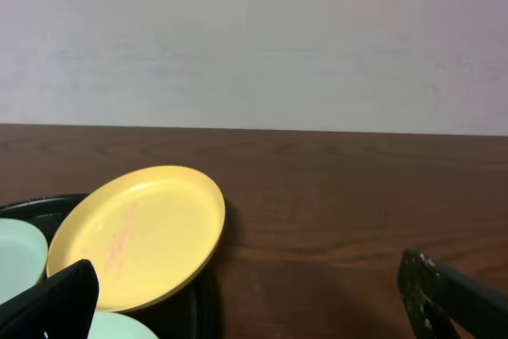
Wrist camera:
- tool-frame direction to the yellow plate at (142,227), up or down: Down
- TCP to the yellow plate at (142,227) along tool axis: 21.3cm
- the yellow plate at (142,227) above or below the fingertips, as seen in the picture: Above
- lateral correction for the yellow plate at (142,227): Left
